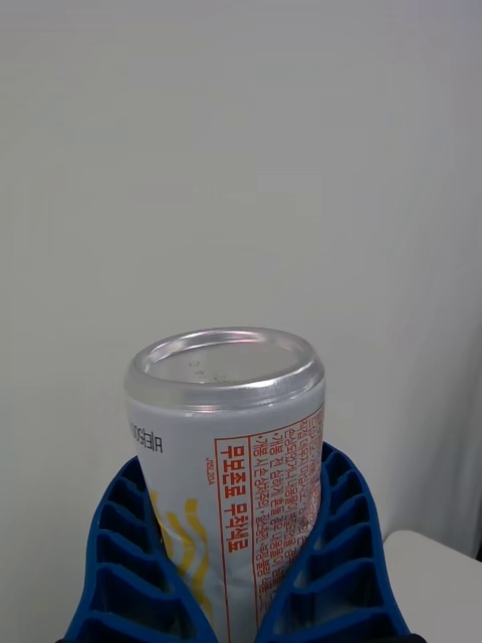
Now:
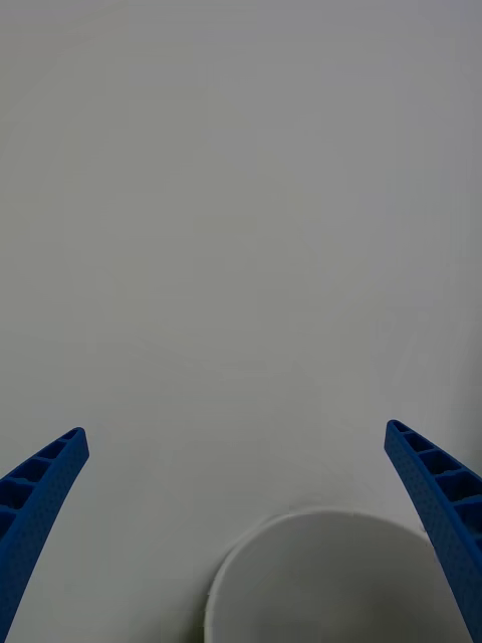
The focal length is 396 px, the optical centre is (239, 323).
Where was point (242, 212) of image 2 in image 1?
[121, 244]
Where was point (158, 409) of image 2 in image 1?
out of view
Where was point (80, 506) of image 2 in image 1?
out of view
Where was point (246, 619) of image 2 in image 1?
out of view
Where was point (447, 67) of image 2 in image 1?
[392, 81]
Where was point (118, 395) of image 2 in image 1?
out of view
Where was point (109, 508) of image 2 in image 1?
out of view
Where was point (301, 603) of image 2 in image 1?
out of view
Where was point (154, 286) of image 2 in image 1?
out of view
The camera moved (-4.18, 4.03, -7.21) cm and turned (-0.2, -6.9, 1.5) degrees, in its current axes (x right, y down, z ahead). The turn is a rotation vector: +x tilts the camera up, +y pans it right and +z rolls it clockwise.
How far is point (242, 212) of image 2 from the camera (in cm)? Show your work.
Same point in image 1: (121, 244)
Lens distortion: small
Without the rotation = (121, 244) rotated by (0.2, 6.9, -1.5) degrees = (169, 247)
Disparity in x = 169 - 242 = -73 px
Pixels from centre = 169 - 239 = -70 px
Depth = (focal length * move right - pixels from centre * move ahead) / disparity = (396 * (-4.18) - (-70) * (-7.21)) / (-73) = (-1655.28 - 504.7) / (-73) = -2159.98 / (-73) = 29.6 cm
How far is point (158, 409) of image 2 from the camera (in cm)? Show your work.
Same point in image 1: out of view, so can't triangulate
Depth ~ 27.2 cm
